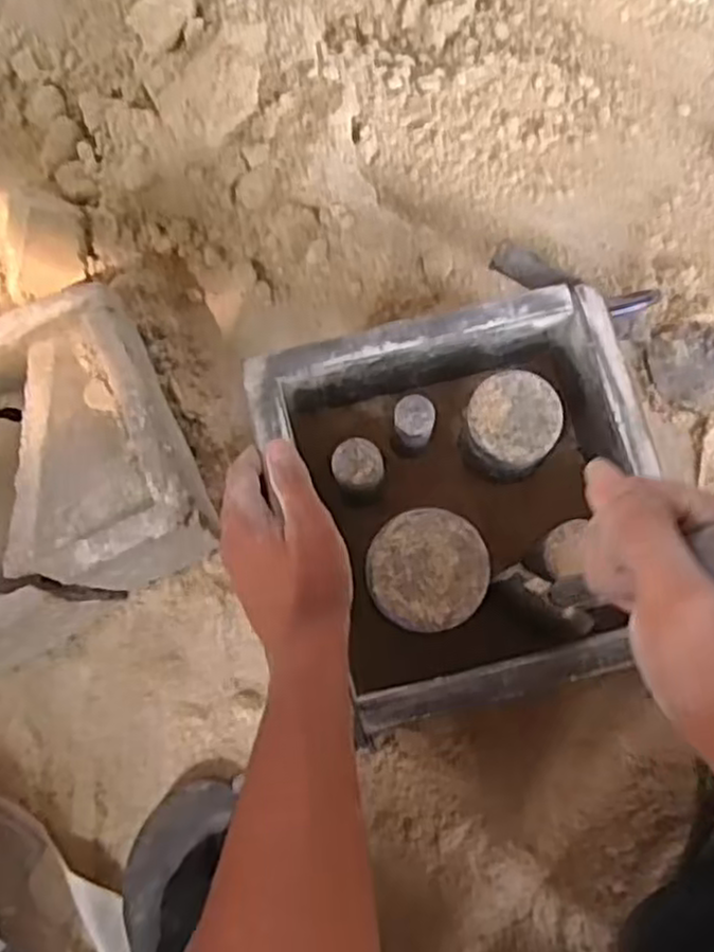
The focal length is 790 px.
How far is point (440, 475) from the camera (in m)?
0.483
